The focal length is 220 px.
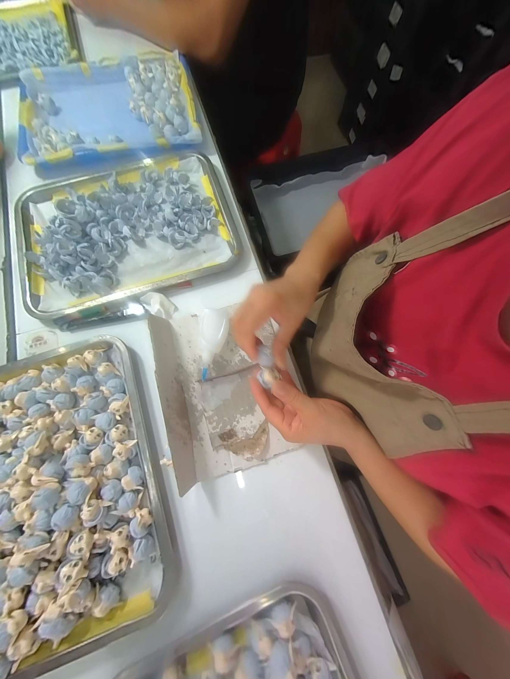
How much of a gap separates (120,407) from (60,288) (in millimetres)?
232

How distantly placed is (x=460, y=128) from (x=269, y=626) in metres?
0.518

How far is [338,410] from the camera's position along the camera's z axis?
0.249 m

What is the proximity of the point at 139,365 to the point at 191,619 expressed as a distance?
319 mm

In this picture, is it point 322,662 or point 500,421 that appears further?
point 322,662

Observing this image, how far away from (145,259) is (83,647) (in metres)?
0.492

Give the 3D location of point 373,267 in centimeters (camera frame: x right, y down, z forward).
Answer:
(13.1, -8.0, 24.6)

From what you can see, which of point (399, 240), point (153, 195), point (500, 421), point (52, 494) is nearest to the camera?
point (500, 421)

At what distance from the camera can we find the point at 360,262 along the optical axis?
27.6 cm

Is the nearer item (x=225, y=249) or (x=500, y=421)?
(x=500, y=421)

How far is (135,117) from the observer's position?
454 millimetres

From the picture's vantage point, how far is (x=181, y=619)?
0.846 feet

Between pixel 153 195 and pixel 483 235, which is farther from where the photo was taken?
pixel 153 195

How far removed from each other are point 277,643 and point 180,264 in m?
0.496

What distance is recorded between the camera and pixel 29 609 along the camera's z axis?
0.780 ft

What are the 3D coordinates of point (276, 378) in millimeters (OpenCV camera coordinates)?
(28, 49, 280)

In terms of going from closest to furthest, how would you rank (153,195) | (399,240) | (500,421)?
1. (500,421)
2. (399,240)
3. (153,195)

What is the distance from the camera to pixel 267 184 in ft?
2.239

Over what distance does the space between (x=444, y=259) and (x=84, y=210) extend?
49.7 centimetres

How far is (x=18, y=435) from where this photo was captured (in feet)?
0.963

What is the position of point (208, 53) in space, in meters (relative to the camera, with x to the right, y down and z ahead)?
(-0.129, -0.790, 0.613)

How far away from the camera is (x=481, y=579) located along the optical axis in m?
0.210

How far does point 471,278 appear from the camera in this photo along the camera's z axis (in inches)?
6.92
